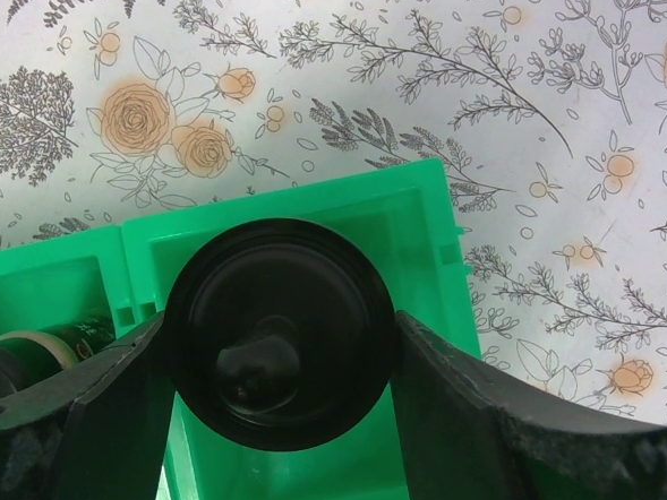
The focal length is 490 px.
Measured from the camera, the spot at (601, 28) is 10in away.
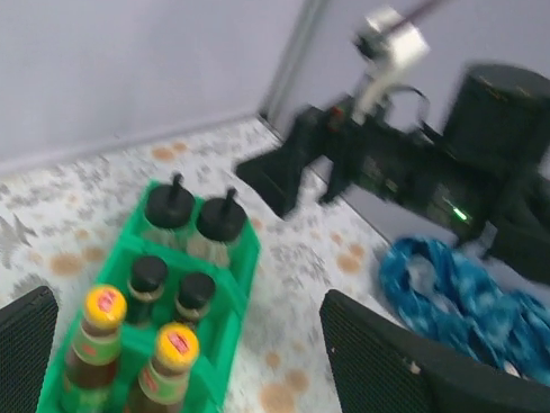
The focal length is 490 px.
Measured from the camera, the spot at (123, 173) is 29in away.
